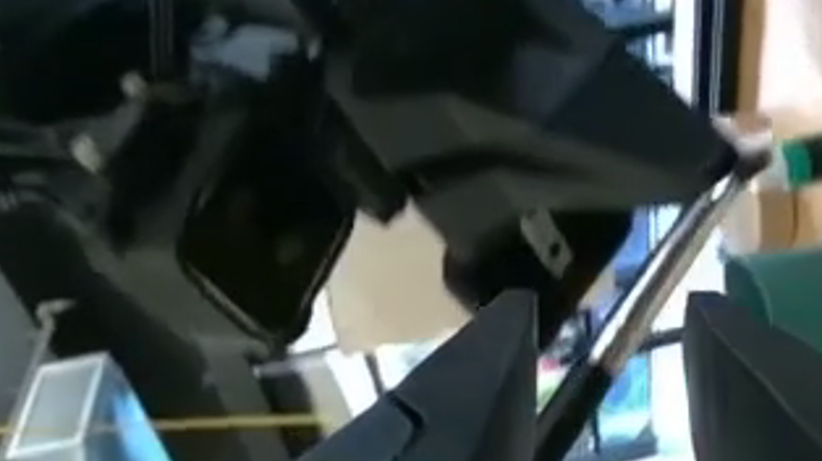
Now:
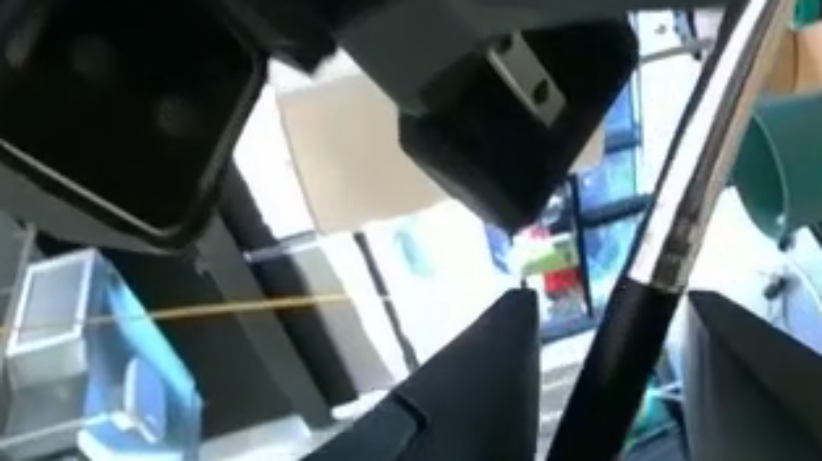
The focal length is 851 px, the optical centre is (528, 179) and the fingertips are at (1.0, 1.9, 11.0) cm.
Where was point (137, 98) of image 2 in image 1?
[262, 235]
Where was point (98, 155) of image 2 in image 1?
[231, 282]
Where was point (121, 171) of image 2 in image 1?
[245, 294]
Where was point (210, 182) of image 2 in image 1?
[306, 300]
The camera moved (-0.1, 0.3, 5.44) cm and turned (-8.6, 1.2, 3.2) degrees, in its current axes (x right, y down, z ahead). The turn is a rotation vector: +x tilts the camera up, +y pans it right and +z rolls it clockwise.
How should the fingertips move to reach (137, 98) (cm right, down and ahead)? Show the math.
Same point in image 1: (262, 235)
Lens distortion: small
With the camera's turn undone = (262, 235) rotated by (8.6, -1.2, -3.2) degrees = (242, 122)
Disparity in x = 242 - 137 = 105 px
Pixels from centre = 242 - 528 = -286 px
Depth = (focal length · move right - pixels from centre · move ahead) / disparity = (851 · (-0.1) - (-286) · 5.44) / 105 = (-85.1 - (-1555.84)) / 105 = 1470.74 / 105 = 14.0 cm
Right of the camera = (x - centre x) · depth / focal length = (137 - 528) · 14.0 / 851 = -6.4 cm
Down from the camera = (y - centre y) · depth / focal length = (98 - 179) · 14.0 / 851 = -1.3 cm
From the fingertips = (right, down, depth) - fingertips = (-6.4, -1.3, 14.0) - (1.0, 1.9, 11.0) = (-7.4, -3.2, 3.0) cm
Would closing now pinch that exact spot? no
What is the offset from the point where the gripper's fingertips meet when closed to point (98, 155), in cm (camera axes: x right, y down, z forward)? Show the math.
Same point in image 1: (231, 282)
Lens distortion: small
With the camera's turn undone = (231, 282) rotated by (8.6, -1.2, -3.2) degrees = (216, 171)
Disparity in x = 216 - 98 = 118 px
Pixels from centre = 216 - 528 = -312 px
Depth = (focal length · move right - pixels from centre · move ahead) / disparity = (851 · (-0.1) - (-312) · 5.44) / 118 = (-85.1 - (-1697.28)) / 118 = 1612.18 / 118 = 13.7 cm
Right of the camera = (x - centre x) · depth / focal length = (98 - 528) · 13.7 / 851 = -6.9 cm
Down from the camera = (y - centre y) · depth / focal length = (155 - 179) · 13.7 / 851 = -0.4 cm
From the fingertips = (right, down, depth) - fingertips = (-6.9, -0.4, 13.7) - (1.0, 1.9, 11.0) = (-7.9, -2.3, 2.7) cm
Would closing now pinch that exact spot? no
